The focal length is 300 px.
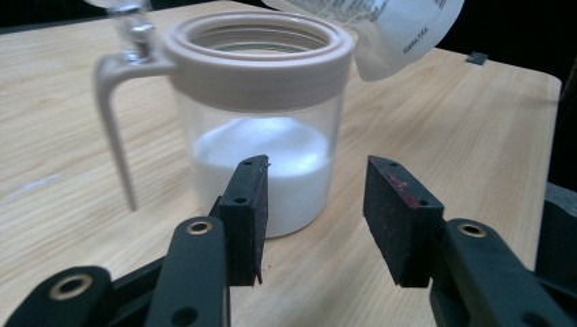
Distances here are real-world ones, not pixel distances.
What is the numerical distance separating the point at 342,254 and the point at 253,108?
8.9 centimetres

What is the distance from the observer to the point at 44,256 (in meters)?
0.142

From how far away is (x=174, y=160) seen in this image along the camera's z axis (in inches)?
7.98

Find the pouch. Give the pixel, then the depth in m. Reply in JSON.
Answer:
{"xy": [380, 32], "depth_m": 0.189}

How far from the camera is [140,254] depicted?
0.145 m

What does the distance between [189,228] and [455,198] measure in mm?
172

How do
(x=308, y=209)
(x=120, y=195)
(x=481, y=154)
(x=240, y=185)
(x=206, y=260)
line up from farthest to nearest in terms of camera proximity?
(x=481, y=154)
(x=120, y=195)
(x=308, y=209)
(x=240, y=185)
(x=206, y=260)

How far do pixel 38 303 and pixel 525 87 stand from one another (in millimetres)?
434

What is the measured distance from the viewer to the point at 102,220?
0.526 feet

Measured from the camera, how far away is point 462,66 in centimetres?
37.7

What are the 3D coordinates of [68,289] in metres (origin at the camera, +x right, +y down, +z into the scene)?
(-0.043, 0.025, 0.058)

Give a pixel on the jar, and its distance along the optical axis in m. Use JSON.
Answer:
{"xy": [263, 136], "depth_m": 0.122}

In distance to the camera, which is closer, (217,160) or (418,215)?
(418,215)

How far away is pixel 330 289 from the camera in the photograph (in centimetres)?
13.5

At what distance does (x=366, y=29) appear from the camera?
19.2cm

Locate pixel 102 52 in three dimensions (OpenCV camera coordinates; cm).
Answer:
(-22.6, -13.5, 35.5)

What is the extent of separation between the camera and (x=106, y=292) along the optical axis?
0.195 feet

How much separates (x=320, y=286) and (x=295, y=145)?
0.067m

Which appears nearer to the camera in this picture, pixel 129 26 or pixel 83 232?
pixel 129 26
